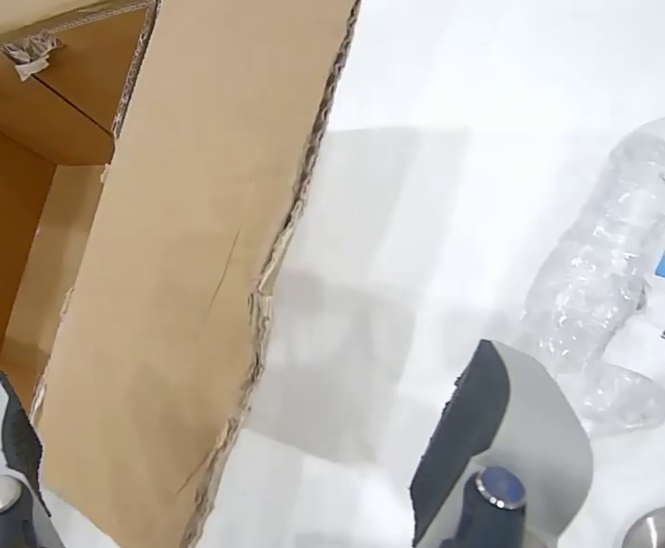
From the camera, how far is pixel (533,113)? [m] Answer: Looks like 0.307 m.
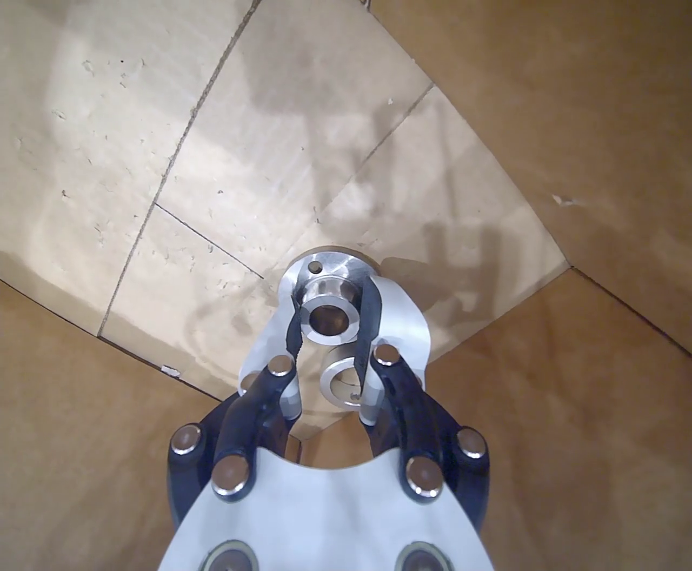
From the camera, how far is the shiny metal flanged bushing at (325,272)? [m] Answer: Looks like 0.126 m.
